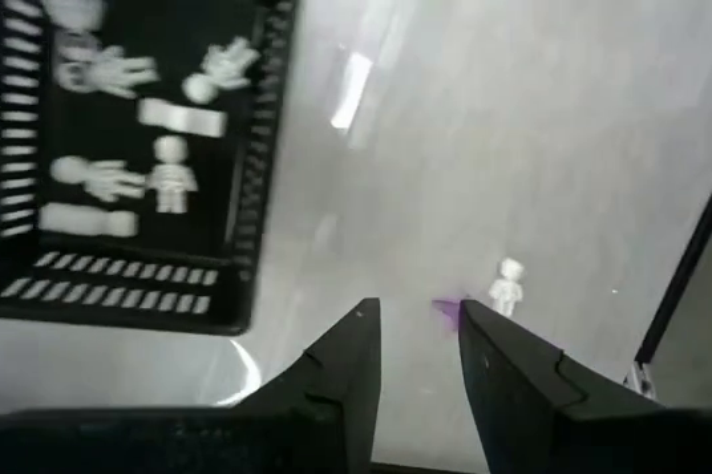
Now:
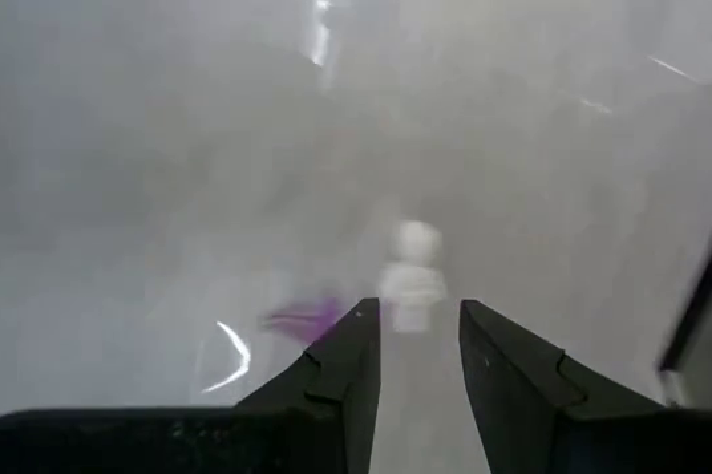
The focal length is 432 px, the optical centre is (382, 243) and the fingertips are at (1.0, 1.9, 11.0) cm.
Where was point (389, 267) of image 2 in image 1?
[496, 282]
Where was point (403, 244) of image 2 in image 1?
[505, 270]
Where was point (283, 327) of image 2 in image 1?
[443, 311]
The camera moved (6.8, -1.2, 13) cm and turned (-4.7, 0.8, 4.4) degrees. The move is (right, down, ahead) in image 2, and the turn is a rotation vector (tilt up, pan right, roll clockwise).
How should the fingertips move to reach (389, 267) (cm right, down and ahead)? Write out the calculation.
In image 1: (496, 282)
Lens distortion: small
With the camera's turn undone = (496, 282) rotated by (4.7, -0.8, -4.4) degrees = (491, 238)
Parallax in x = 491 - 389 = 102 px
Pixels from centre = 491 - 382 = 109 px
Depth = (focal length * move right - pixels from centre * move ahead) / parallax = (432 * 6.8 - 109 * 13) / 102 = (2937.6 - 1417) / 102 = 1520.6 / 102 = 14.9 cm
Right of the camera = (x - centre x) * depth / focal length = (389 - 382) * 14.9 / 432 = 0.2 cm
Down from the camera = (y - centre y) * depth / focal length = (267 - 243) * 14.9 / 432 = 0.8 cm
From the fingertips = (right, down, depth) - fingertips = (0.2, 0.8, 14.9) - (1.0, 1.9, 11.0) = (-0.8, -1.1, 3.9) cm
Would closing now pinch that exact spot? no
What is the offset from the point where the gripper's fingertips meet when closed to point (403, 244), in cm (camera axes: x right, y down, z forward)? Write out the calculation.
In image 1: (505, 270)
Lens distortion: small
With the camera's turn undone = (505, 270) rotated by (4.7, -0.8, -4.4) degrees = (499, 225)
Parallax in x = 499 - 403 = 96 px
Pixels from centre = 499 - 382 = 117 px
Depth = (focal length * move right - pixels from centre * move ahead) / parallax = (432 * 6.8 - 117 * 13) / 96 = (2937.6 - 1521) / 96 = 1416.6 / 96 = 14.8 cm
Right of the camera = (x - centre x) * depth / focal length = (403 - 382) * 14.8 / 432 = 0.7 cm
Down from the camera = (y - centre y) * depth / focal length = (244 - 243) * 14.8 / 432 = 0.0 cm
From the fingertips = (right, down, depth) - fingertips = (0.7, 0.0, 14.8) - (1.0, 1.9, 11.0) = (-0.3, -1.9, 3.8) cm
Would closing now pinch that exact spot? no
